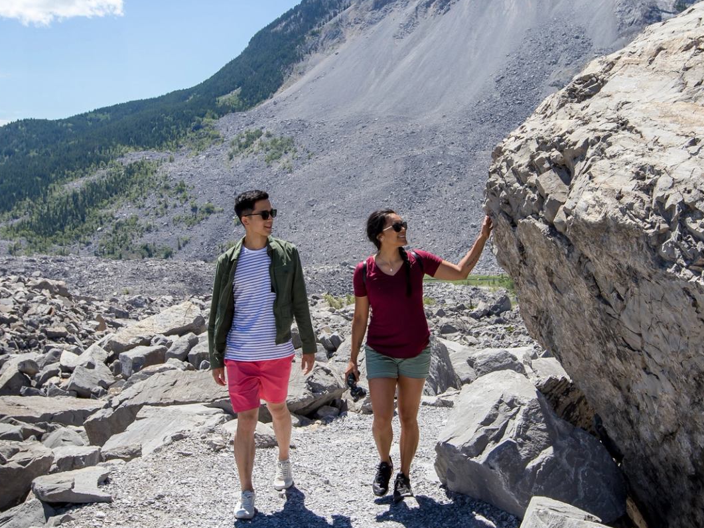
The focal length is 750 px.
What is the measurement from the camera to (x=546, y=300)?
705cm

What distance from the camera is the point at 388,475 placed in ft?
22.3

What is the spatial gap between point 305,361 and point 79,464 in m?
3.16

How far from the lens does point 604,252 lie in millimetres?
5676

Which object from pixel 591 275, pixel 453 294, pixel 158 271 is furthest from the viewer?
pixel 158 271

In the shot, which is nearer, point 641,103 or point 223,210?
point 641,103

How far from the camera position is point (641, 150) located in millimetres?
5541

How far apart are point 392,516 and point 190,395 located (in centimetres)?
527

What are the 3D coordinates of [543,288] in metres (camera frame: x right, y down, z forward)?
(1.80, 0.23, 7.01)

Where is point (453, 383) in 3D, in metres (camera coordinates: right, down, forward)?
(1.66, 1.92, 12.37)

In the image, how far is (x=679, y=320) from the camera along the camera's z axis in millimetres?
5136

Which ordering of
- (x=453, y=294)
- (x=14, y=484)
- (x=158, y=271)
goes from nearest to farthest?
(x=14, y=484)
(x=453, y=294)
(x=158, y=271)

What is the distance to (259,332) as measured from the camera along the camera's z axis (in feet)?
21.0

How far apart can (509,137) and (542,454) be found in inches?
135

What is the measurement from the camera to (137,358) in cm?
1421

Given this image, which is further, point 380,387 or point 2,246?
point 2,246

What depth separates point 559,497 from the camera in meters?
6.38

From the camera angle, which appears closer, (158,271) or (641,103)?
(641,103)

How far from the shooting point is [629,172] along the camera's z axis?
18.1 ft

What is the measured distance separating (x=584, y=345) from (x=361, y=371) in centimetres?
652

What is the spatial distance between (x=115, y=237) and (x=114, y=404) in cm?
6506

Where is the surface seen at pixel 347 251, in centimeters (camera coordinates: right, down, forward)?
(-28, -99, 5468)

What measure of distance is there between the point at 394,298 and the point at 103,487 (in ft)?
11.5
